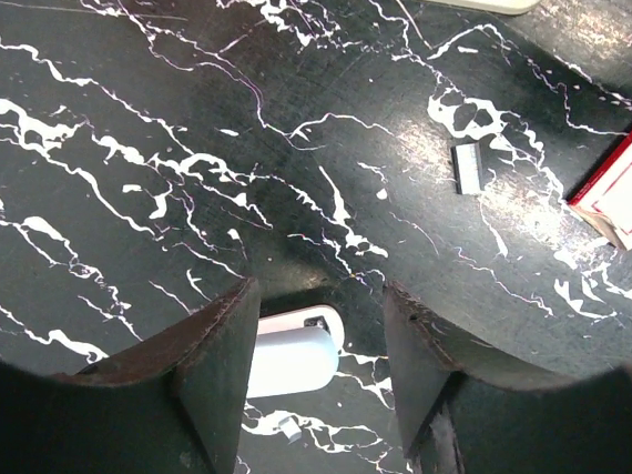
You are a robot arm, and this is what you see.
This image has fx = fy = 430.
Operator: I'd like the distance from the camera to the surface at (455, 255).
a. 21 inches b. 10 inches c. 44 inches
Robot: b. 10 inches
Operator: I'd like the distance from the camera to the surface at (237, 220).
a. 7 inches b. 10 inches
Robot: b. 10 inches
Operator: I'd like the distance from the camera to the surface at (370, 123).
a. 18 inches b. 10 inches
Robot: b. 10 inches
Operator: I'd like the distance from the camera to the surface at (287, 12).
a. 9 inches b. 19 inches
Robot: a. 9 inches
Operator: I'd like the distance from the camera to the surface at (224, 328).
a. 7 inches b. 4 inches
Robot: b. 4 inches
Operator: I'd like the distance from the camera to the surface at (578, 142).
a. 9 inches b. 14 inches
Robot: a. 9 inches
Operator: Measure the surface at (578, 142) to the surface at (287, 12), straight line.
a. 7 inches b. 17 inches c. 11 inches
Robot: a. 7 inches
